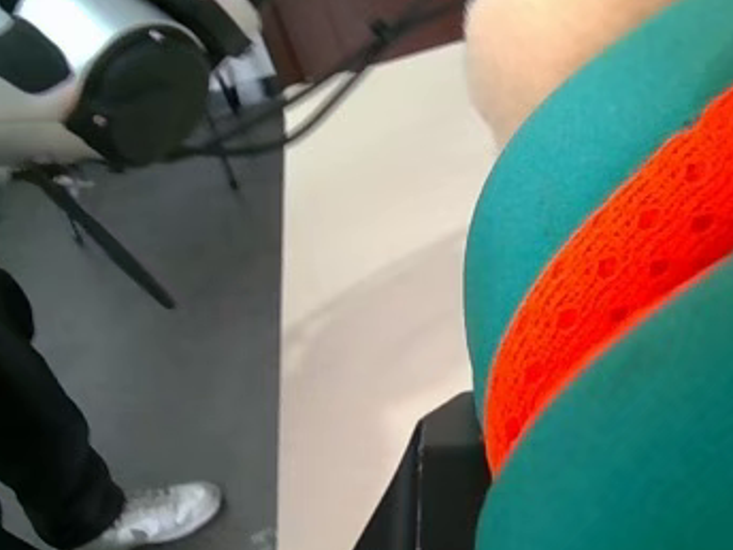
**From where this photo was taken, how far away is point <194, 512> in inches? Number only.**
44

**What's the spatial distance between point <5, 389> and point <454, 540> in inches? Number only.**
39

**Who is nearer to the camera, point <5, 389> or point <514, 438>?**
point <514, 438>

